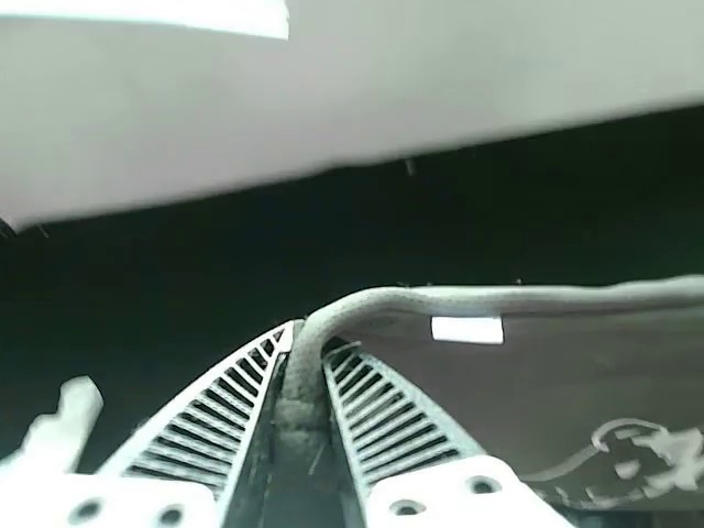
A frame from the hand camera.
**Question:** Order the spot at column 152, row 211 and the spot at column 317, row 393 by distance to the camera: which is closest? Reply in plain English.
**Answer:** Pretty sure it's the spot at column 317, row 393.

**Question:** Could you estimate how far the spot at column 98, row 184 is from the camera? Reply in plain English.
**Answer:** I'd say 40.5 centimetres.

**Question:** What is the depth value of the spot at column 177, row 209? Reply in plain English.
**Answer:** Maybe 41.6 centimetres.

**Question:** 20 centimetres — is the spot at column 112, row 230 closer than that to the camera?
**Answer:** no

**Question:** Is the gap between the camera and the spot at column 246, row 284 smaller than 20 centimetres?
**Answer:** no

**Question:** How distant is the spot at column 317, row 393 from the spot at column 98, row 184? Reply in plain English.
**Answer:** Around 35.9 centimetres, point to point.

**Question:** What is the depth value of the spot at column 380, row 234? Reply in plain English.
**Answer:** About 40.4 centimetres.

